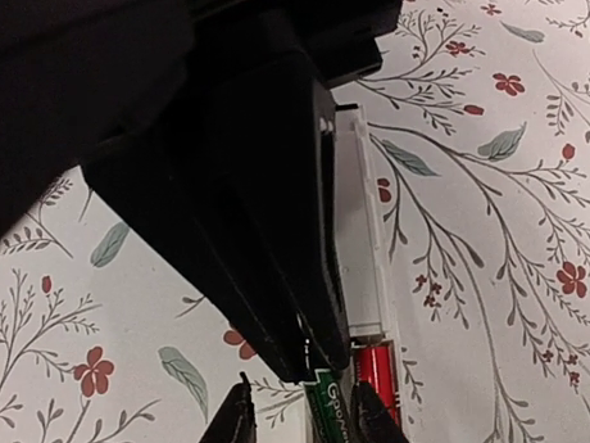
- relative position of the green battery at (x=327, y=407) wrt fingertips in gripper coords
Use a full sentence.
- The move that takes the tool tip to the green battery at (x=327, y=407), in its own frame, is 7mm right, 12mm down and 6mm forward.
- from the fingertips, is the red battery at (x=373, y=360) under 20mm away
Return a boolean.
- false
